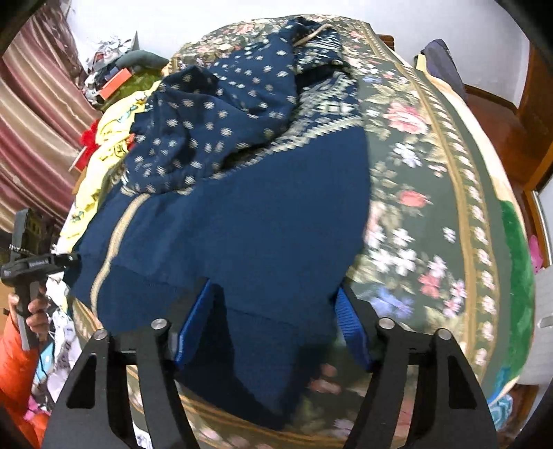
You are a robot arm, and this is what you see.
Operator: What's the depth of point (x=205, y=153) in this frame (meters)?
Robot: 0.188
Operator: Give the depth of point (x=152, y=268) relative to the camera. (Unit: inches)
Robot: 5.4
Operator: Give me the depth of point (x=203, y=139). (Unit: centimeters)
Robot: 18.9
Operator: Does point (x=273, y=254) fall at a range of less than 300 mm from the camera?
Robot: Yes
